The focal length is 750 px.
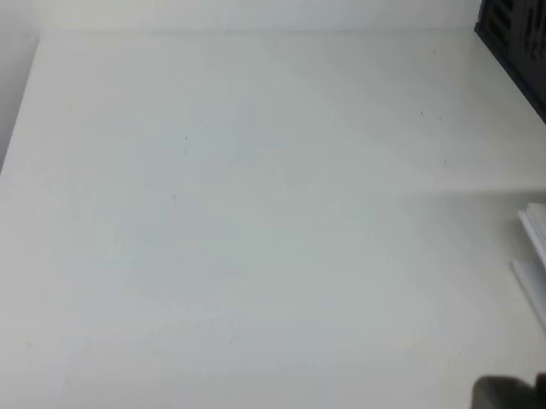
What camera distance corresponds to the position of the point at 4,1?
527 mm

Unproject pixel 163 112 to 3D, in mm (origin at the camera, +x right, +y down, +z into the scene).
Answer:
(-68, -57, 468)

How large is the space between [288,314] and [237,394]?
54 millimetres

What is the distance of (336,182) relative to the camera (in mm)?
435

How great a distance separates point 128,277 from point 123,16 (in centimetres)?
26.9

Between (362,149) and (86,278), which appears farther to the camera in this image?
(362,149)

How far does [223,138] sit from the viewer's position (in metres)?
0.46

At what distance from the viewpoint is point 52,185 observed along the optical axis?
393mm

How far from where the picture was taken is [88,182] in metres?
0.40

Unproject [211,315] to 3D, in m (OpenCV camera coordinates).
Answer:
(-0.027, 0.050, 0.334)

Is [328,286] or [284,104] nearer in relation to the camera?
[328,286]

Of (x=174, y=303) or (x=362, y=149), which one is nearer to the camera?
(x=174, y=303)

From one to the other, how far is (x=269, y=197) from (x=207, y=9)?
0.21 m

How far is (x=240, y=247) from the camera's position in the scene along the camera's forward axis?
0.38m

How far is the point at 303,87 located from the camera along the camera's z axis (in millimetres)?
522

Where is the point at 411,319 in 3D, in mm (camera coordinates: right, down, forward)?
(64, 54, 353)

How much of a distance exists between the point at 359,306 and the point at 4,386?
162 millimetres

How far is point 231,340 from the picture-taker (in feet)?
1.06

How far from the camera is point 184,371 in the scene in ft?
1.00

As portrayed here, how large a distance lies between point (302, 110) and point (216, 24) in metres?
0.12

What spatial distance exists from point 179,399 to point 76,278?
8.2 cm
